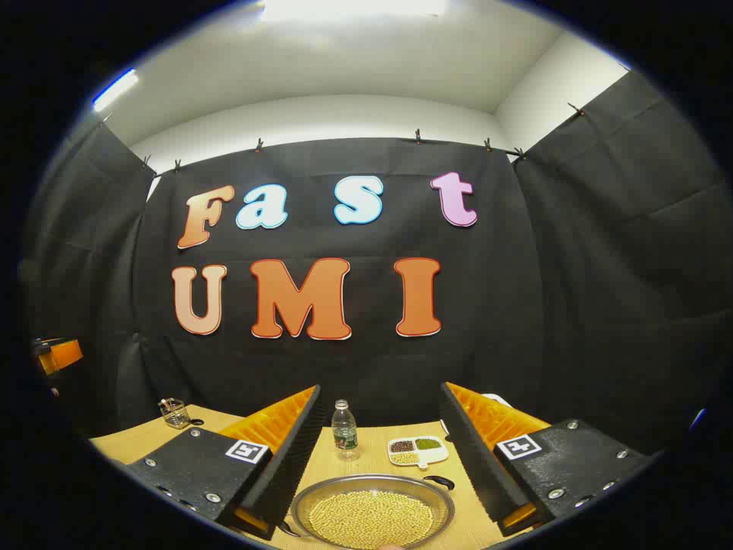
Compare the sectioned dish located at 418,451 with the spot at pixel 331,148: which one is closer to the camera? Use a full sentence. Between the sectioned dish located at 418,451 and the spot at pixel 331,148, the one closer to the camera is the sectioned dish located at 418,451.
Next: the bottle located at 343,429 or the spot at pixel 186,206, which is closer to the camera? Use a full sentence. Out of the bottle located at 343,429 and the spot at pixel 186,206, closest to the camera is the bottle located at 343,429.
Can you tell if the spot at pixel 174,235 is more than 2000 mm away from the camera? No.
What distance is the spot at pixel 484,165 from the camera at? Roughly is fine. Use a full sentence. The distance from the camera to the spot at pixel 484,165 is 1013 mm.
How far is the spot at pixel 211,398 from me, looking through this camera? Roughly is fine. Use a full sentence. From the lens, the spot at pixel 211,398 is about 720 mm away.
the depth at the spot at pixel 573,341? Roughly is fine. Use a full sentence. From the viewpoint of this photo, the spot at pixel 573,341 is 626 mm away.
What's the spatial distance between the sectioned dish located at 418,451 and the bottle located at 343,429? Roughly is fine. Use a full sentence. From the sectioned dish located at 418,451 to the bottle located at 343,429 it is 213 mm.
